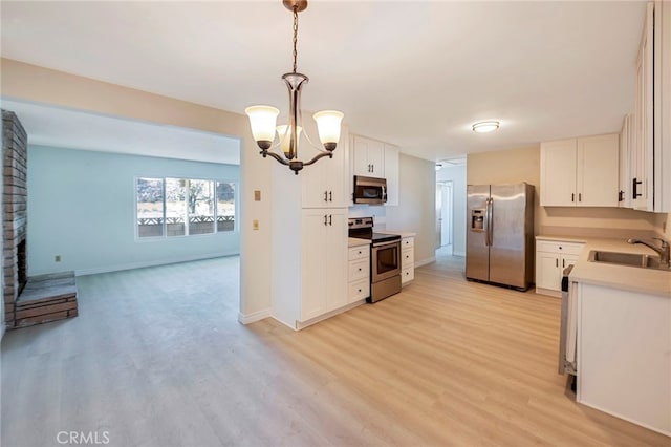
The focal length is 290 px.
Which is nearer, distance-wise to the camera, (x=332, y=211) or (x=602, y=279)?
(x=602, y=279)

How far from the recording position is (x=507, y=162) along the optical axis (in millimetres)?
5258

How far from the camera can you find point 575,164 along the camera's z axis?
14.3 feet

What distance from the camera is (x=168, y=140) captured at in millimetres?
4770

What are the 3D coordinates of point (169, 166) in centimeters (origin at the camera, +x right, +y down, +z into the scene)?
(-387, -133, 665)

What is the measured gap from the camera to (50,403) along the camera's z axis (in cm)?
200

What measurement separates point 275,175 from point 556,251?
13.8 ft

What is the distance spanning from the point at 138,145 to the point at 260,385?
4934 millimetres

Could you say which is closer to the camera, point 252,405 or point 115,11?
point 115,11

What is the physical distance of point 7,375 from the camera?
231cm

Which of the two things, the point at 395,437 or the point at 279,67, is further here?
the point at 279,67

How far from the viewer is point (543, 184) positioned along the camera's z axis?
460cm

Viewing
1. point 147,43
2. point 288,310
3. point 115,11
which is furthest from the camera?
point 288,310

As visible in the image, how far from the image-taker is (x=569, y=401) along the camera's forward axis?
2025mm

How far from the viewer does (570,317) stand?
2160 mm

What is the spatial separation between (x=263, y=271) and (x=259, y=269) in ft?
0.21

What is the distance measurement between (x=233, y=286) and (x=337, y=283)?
2.24 metres

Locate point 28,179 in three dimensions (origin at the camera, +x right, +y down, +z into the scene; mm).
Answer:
(-5376, -763, 5012)

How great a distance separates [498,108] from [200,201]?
675 cm

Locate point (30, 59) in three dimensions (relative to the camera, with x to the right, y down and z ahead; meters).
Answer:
(-2.25, -1.21, 2.11)

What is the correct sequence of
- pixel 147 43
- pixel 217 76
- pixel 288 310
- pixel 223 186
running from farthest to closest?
pixel 223 186 → pixel 288 310 → pixel 217 76 → pixel 147 43

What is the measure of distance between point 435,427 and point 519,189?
3.94 meters

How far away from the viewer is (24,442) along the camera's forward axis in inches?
66.1
